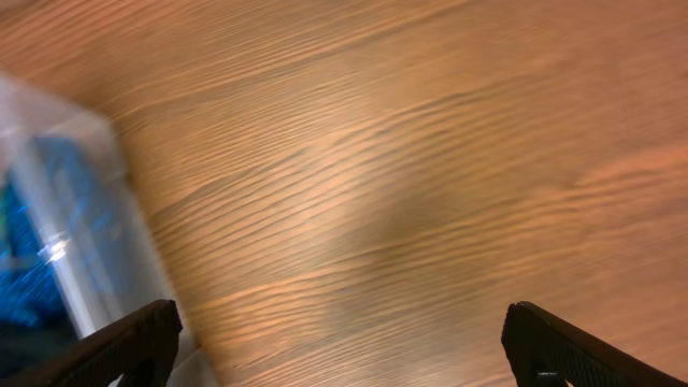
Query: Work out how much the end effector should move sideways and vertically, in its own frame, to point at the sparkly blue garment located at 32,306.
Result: 28.1 cm to the left; 15.4 cm down.
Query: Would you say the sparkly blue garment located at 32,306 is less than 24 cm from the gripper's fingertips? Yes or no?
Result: No.
